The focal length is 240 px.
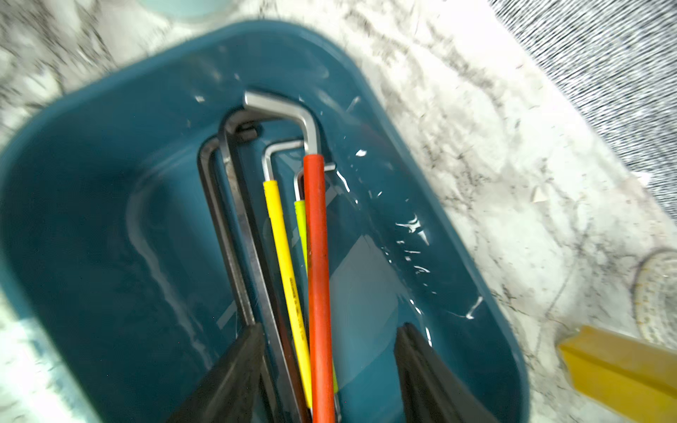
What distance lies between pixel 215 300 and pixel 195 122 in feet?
0.348

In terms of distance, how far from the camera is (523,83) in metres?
0.232

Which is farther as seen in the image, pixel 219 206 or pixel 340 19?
pixel 340 19

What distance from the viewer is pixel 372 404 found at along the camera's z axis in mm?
169

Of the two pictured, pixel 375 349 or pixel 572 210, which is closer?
pixel 375 349

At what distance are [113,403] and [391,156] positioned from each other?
159 millimetres

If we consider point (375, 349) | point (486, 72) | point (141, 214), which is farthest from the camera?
point (486, 72)

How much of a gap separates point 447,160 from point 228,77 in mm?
176

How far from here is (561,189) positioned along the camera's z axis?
229 millimetres

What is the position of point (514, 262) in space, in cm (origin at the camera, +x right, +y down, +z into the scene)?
(16.1, 4.5, 20.9)

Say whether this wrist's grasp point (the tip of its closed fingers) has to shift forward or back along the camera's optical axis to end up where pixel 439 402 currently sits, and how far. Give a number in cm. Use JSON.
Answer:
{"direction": "back", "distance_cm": 3.4}

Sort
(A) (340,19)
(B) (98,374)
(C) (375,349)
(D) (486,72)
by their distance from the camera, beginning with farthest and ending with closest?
(D) (486,72)
(A) (340,19)
(C) (375,349)
(B) (98,374)

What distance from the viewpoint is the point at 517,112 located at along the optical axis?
22.6 cm

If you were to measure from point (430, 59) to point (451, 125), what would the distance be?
0.058 m

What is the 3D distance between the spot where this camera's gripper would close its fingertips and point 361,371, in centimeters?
9.7

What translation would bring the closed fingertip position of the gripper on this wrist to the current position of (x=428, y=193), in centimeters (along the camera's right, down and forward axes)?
(4.8, -5.7, 2.5)

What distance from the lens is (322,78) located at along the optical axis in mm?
135

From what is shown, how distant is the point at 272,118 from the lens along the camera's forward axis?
0.163 m

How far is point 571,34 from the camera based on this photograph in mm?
205

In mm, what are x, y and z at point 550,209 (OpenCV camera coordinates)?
(207, 2, 223)

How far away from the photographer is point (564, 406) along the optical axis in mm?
205

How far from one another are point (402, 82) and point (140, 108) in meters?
0.186

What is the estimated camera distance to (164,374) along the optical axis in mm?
124

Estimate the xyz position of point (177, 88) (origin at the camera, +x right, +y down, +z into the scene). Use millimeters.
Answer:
(-80, -58, 122)

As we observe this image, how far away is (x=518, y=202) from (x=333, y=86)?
198 millimetres

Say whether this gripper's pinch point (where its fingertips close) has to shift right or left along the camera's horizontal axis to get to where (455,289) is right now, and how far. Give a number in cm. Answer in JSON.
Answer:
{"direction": "right", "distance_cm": 7.1}

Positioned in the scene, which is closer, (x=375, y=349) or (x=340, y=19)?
(x=375, y=349)
